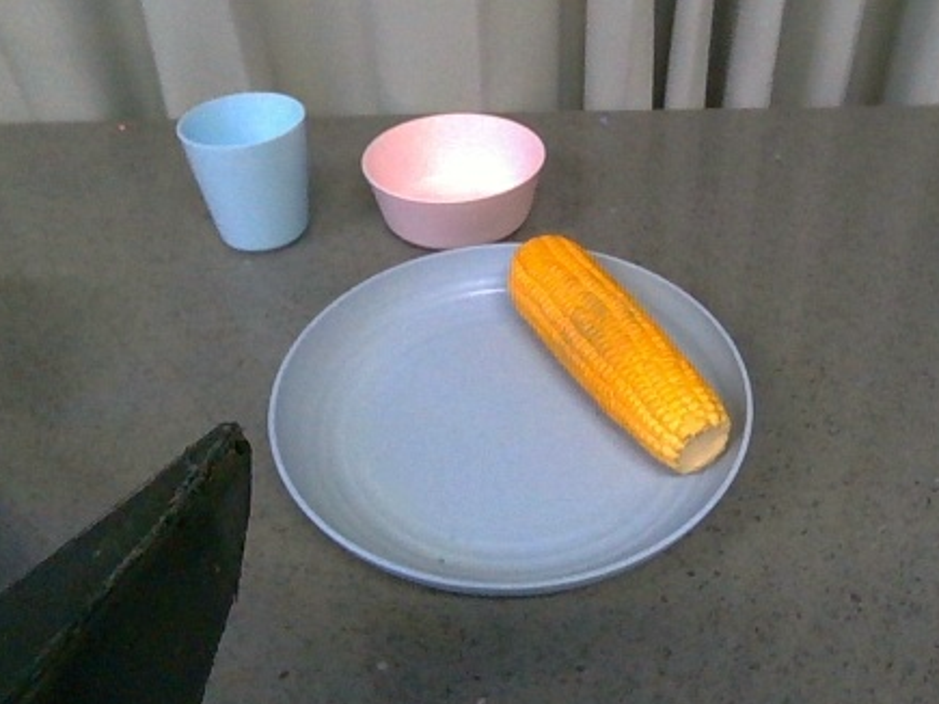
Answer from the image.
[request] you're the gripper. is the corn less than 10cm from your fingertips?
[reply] No.
